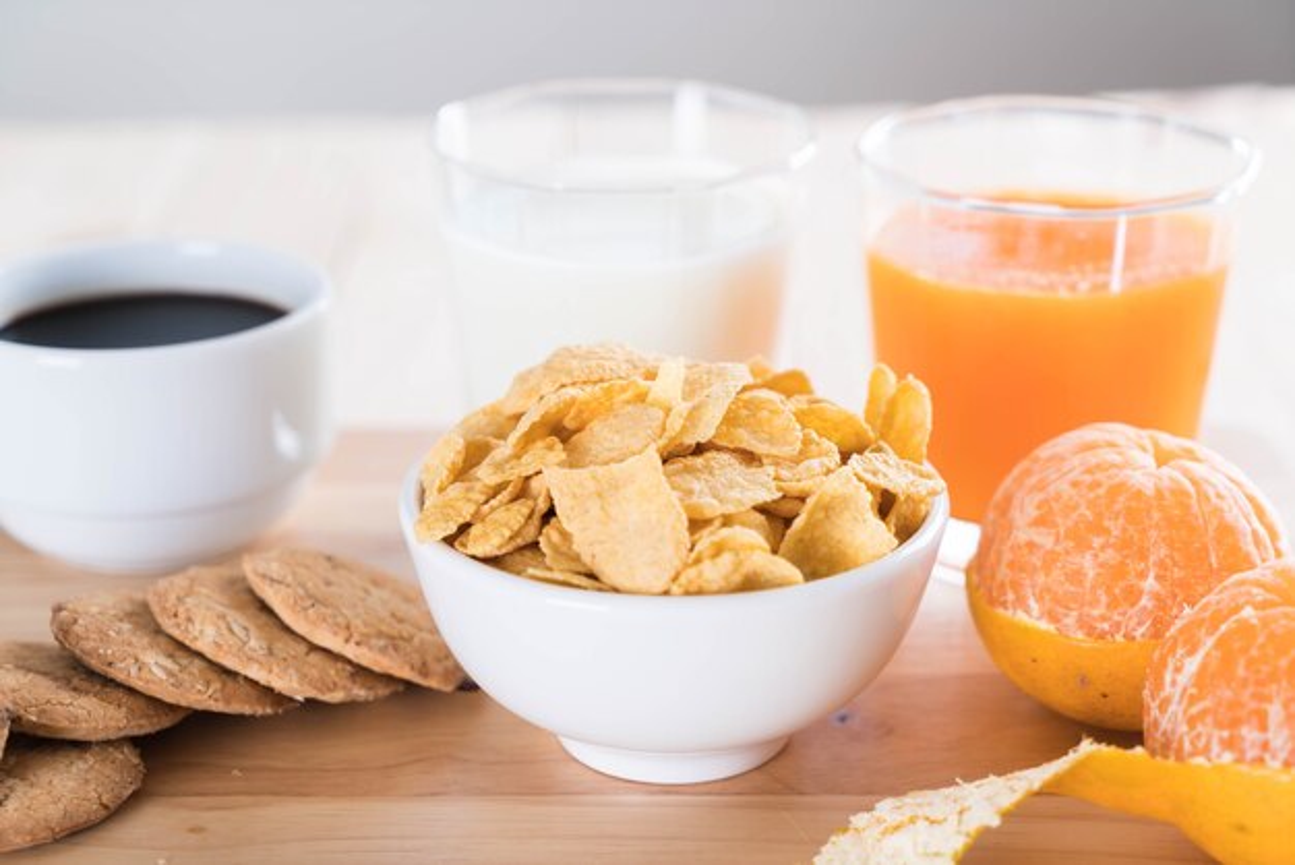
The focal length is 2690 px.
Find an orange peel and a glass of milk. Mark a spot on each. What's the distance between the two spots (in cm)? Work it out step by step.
Orange peel: pixel (1066, 665), depth: about 55.1 cm
Glass of milk: pixel (615, 218), depth: about 65.2 cm
Offset across the image: about 13.7 cm
Depth offset = 65.2 - 55.1 = 10.1 cm
Straight-line distance = sqrt(offset across the image^2 + depth offset^2) = sqrt(13.7^2 + 10.1^2) = 17.0 cm
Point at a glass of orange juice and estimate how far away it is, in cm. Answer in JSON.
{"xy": [1045, 267], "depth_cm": 62.0}
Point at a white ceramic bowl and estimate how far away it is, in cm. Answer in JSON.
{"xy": [673, 657], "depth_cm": 51.3}
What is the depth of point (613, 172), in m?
0.701
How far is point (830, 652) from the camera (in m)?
0.522
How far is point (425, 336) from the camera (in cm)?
85.3
